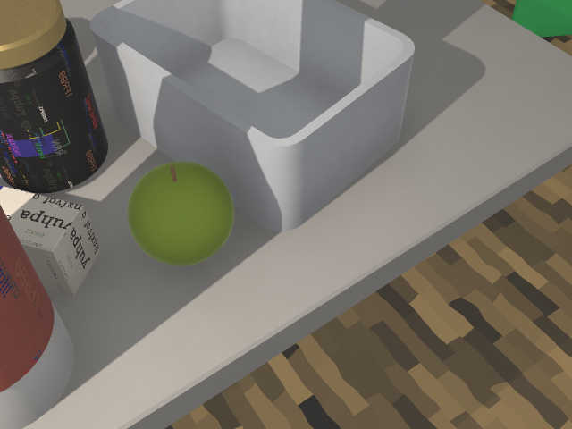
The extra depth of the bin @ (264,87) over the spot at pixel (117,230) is 3.3 in.
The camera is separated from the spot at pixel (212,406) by 42.6 in.
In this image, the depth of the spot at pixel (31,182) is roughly 16.5 in.
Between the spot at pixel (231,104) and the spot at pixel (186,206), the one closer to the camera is the spot at pixel (186,206).
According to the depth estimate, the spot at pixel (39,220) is 14.2 in from the camera.
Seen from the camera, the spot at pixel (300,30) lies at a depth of 18.9 in.
